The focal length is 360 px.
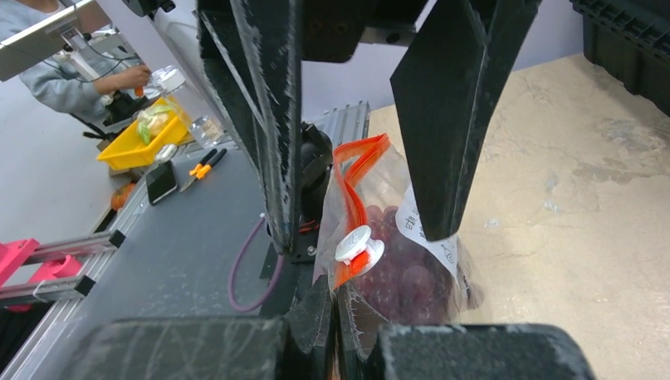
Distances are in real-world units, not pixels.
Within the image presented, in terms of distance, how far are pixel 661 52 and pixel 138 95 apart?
5.434 feet

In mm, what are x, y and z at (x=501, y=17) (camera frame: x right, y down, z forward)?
(47, -48, 100)

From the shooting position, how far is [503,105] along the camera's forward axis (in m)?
0.585

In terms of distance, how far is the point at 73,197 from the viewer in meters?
2.422

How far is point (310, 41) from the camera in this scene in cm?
13.9

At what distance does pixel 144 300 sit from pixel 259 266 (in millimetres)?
214

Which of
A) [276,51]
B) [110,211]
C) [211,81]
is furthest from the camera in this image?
[110,211]

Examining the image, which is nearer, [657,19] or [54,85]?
[657,19]

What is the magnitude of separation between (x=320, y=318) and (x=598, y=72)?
652 mm

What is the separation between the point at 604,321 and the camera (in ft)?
1.040

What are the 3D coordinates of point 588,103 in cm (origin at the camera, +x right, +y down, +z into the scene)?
(36.8, -12.5, 51.2)

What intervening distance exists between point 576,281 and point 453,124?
329 millimetres

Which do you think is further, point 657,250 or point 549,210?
point 549,210

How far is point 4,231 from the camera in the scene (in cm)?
203.0

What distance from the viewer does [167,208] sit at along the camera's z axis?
0.772 meters

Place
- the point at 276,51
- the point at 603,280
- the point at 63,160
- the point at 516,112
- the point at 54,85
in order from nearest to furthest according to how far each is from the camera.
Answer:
1. the point at 276,51
2. the point at 603,280
3. the point at 516,112
4. the point at 54,85
5. the point at 63,160

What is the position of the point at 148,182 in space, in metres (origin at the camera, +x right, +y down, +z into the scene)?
(-0.452, -0.018, 0.876)

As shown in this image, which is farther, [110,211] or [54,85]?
[110,211]

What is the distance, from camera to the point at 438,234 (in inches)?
4.91

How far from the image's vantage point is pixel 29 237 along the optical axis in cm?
214.4

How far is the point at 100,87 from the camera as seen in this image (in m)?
1.421

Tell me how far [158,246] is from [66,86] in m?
1.154

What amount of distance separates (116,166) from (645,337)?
128.9 centimetres
